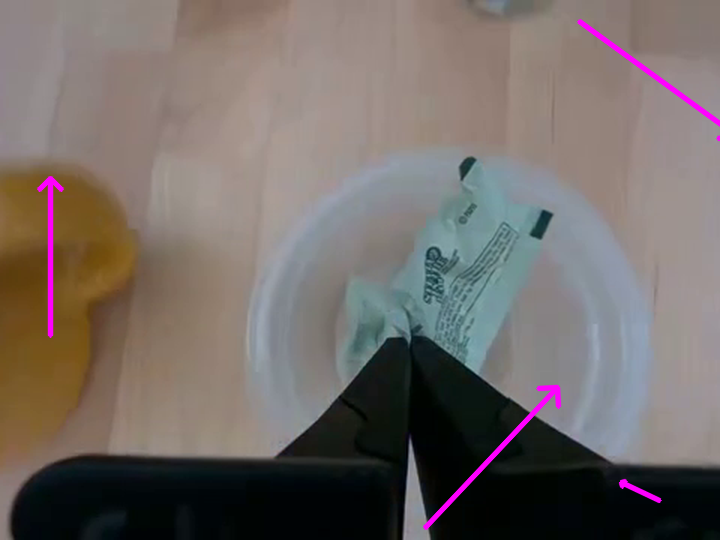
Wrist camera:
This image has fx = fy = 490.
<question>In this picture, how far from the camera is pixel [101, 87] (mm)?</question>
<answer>around 201 millimetres</answer>
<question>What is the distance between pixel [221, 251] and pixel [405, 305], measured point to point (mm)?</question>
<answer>around 101 millimetres</answer>
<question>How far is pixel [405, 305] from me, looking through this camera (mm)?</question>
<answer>around 115 millimetres</answer>
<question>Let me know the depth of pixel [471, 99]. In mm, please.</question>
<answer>around 195 millimetres</answer>
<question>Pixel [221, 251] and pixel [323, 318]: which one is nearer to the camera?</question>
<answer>pixel [323, 318]</answer>
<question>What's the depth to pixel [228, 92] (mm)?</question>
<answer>around 199 millimetres</answer>
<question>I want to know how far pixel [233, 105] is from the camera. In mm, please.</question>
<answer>around 198 millimetres</answer>
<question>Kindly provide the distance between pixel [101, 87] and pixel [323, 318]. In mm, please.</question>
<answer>around 141 millimetres</answer>
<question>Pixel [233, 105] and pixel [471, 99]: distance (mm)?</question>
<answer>around 97 millimetres</answer>
